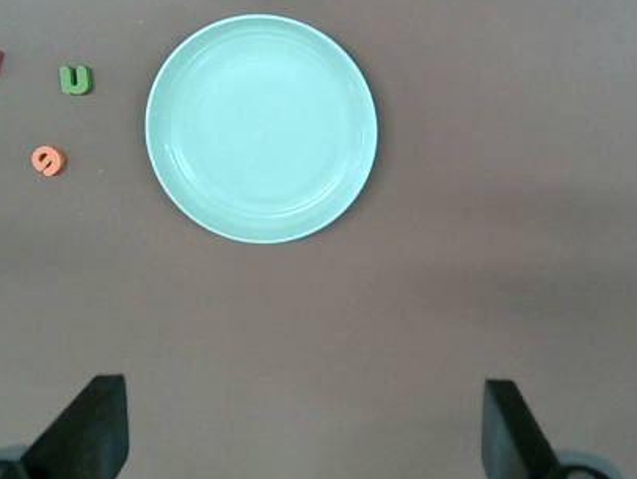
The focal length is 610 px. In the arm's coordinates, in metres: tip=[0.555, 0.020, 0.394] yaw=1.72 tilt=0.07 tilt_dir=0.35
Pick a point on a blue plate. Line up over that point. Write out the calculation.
Blue plate: pixel (261, 123)
Where the gripper would land: (328, 158)
Error right in the picture ≈ -0.060 m
Error up in the picture ≈ 0.033 m
Picture right, in the arm's axes = (cos(yaw), sin(yaw)) = (cos(1.72), sin(1.72)) = (-0.149, 0.989)
Picture up, in the arm's axes = (-sin(yaw), cos(yaw)) = (-0.989, -0.149)
Move = error right * picture right + error up * picture up = -0.060 * (-0.149, 0.989) + 0.033 * (-0.989, -0.149) = (-0.024, -0.064) m
New position = tip + move = (0.555, 0.020) + (-0.024, -0.064) = (0.531, -0.044) m
Distance to move = sqrt((-0.024)^2 + (-0.064)^2) = 0.068 m
Lined up before the move (within 0.02 m)? 0.068 >= 0.02, so no
